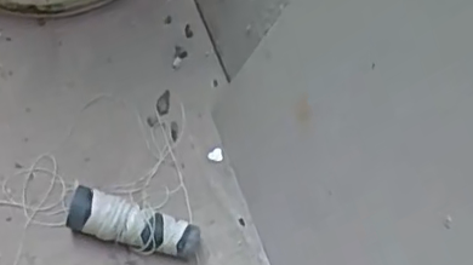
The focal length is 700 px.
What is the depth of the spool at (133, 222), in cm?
63.9
